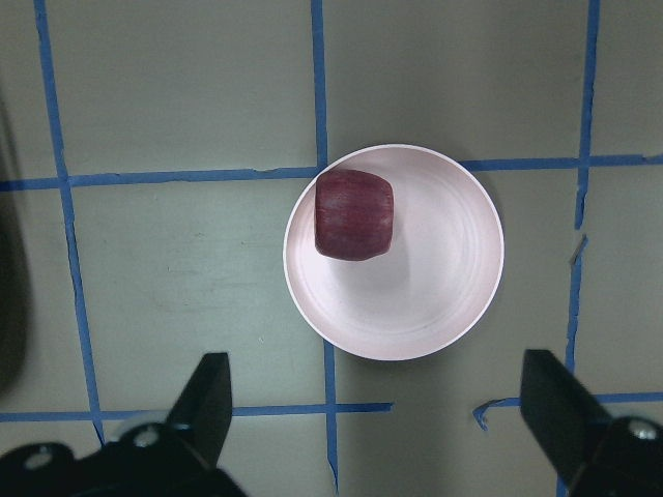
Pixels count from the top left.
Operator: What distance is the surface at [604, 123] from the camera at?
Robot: Estimated at 436 mm.
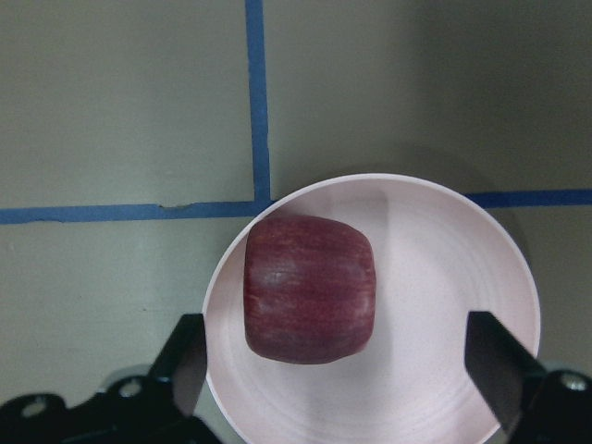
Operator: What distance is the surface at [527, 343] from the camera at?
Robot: Estimated at 255 mm.
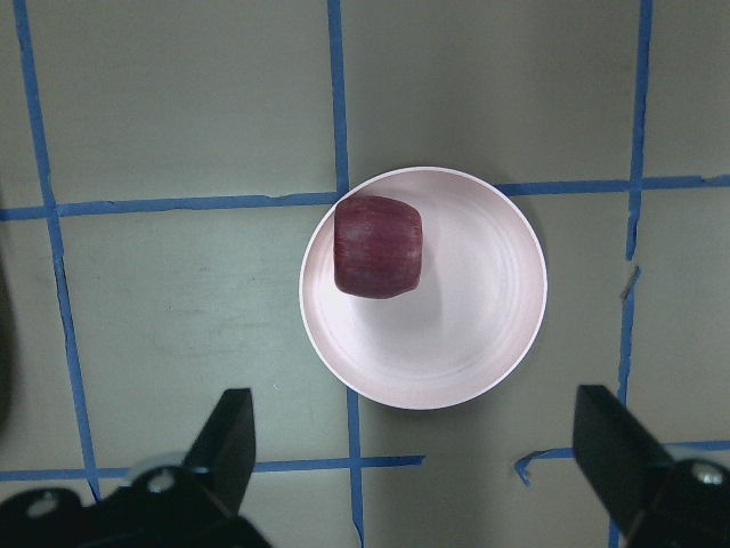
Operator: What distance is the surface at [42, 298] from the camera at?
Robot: Estimated at 448 mm.
